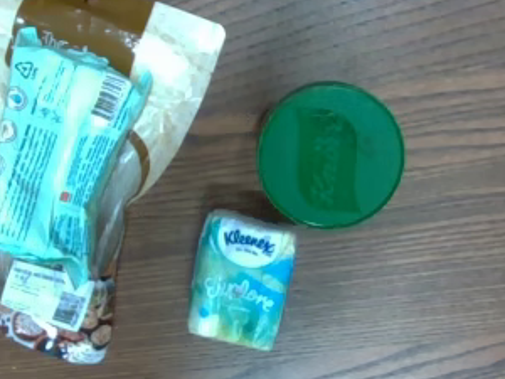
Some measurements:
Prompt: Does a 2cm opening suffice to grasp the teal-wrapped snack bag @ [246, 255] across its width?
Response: No.

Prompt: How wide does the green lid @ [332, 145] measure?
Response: 6.4cm.

